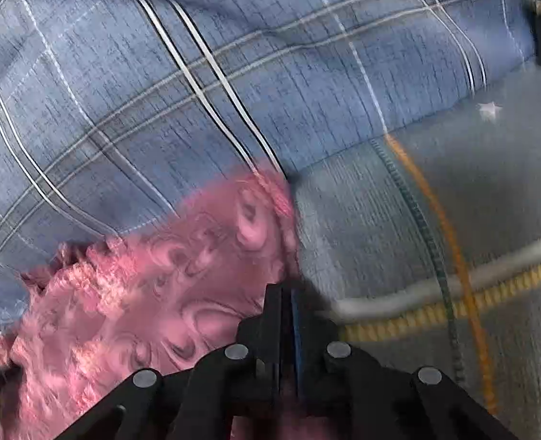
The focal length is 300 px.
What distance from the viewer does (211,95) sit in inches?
5.85

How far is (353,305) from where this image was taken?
4.30 inches

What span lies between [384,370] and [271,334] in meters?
0.036

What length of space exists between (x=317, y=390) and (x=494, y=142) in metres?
0.138

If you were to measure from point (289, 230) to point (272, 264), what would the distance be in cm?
2.3

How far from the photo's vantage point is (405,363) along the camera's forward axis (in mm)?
88

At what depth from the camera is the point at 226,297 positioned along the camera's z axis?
0.385ft

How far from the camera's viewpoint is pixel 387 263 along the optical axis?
11.2cm

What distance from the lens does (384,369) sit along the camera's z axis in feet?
0.231

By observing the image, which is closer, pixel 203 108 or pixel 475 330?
pixel 475 330

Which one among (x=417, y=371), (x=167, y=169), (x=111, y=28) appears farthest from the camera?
(x=167, y=169)

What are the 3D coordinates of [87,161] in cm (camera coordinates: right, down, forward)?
(-12.3, -3.8, 16.9)

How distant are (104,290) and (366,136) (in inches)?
7.45

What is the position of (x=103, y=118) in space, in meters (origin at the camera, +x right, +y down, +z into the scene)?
(-0.102, -0.061, 0.152)

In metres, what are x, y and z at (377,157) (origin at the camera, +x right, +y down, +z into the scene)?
(0.056, -0.033, 0.147)

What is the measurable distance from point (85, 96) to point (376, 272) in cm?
18.4

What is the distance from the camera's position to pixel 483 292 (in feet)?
0.280

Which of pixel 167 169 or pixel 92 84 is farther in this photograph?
pixel 167 169

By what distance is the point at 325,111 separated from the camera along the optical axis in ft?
0.501

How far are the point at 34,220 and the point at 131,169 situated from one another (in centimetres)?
11.7

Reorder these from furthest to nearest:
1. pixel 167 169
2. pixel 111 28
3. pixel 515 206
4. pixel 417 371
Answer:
pixel 167 169 > pixel 111 28 > pixel 515 206 > pixel 417 371

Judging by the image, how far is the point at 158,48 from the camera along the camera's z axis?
13.1 centimetres

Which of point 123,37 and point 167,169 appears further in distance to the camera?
point 167,169
